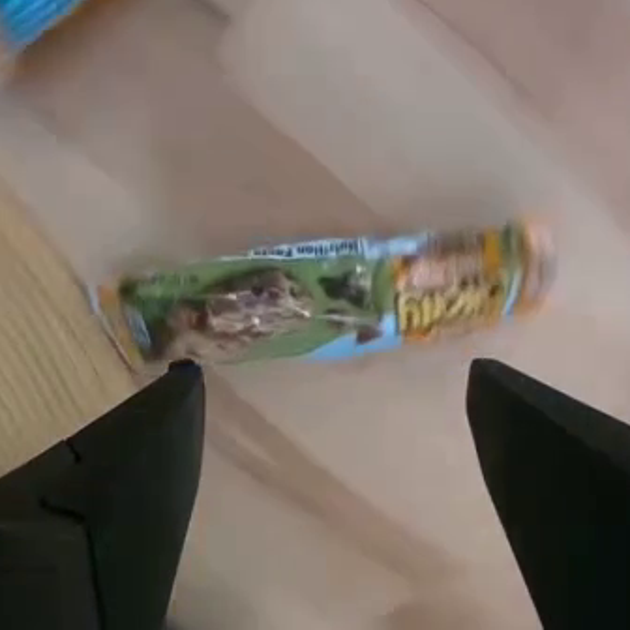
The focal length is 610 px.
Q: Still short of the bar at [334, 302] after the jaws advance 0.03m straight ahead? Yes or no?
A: Yes.
